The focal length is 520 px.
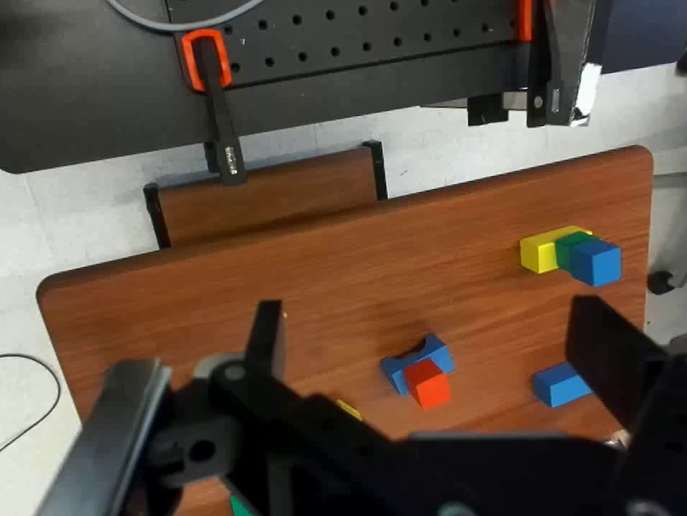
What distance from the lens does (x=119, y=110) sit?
390 mm

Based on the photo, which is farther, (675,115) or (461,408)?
(675,115)

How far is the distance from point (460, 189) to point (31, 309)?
1031mm

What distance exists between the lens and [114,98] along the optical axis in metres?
0.387

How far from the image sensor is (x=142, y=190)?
3.715 feet

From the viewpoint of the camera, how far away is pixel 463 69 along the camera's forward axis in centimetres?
45.3

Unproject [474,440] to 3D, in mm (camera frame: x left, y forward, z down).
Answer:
(-24, 96, 33)

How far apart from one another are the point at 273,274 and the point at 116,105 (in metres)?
0.181

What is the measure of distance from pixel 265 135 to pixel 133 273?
2.601 ft

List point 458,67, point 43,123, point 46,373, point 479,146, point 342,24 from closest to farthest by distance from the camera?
point 43,123 < point 342,24 < point 458,67 < point 46,373 < point 479,146

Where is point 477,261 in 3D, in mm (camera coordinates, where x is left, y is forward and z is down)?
(-134, 525, 4)

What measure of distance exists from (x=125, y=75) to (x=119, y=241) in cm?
84.2

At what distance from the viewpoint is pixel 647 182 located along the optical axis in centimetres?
55.3

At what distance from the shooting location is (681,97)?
1.472 metres

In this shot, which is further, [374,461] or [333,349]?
[333,349]

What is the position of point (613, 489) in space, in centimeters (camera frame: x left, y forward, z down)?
(-3.8, 7.4, 3.2)

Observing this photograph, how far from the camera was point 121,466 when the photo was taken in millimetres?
85

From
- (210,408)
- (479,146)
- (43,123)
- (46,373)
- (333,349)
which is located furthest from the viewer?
(479,146)

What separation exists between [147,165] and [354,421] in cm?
113.1

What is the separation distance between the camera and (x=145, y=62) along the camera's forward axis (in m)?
0.385

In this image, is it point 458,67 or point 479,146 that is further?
point 479,146

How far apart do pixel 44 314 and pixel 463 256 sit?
374 mm

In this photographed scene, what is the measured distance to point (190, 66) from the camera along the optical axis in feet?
1.257
